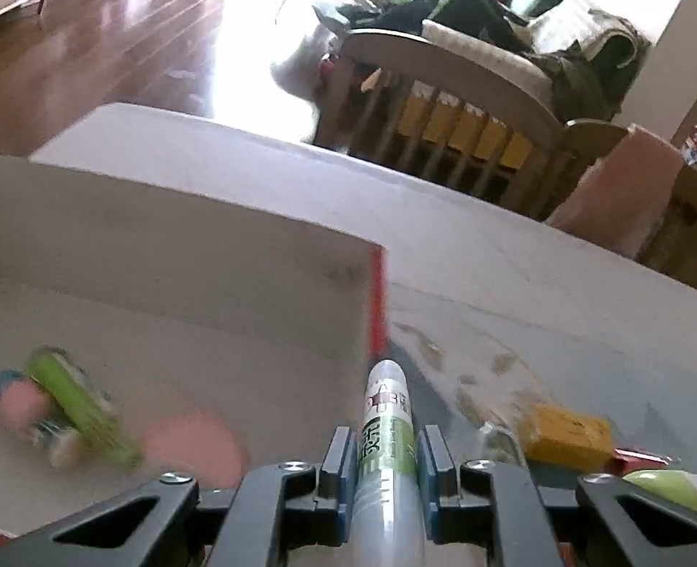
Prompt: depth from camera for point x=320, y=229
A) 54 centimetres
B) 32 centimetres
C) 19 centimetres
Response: B

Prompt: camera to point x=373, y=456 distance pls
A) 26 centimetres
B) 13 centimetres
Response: B

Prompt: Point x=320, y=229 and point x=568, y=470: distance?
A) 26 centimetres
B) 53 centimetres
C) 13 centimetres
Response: A

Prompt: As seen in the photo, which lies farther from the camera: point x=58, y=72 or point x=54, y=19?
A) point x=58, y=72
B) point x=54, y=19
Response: B

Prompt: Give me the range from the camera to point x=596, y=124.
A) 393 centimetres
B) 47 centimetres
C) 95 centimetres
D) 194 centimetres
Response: C

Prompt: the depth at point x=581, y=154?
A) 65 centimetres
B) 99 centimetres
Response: B

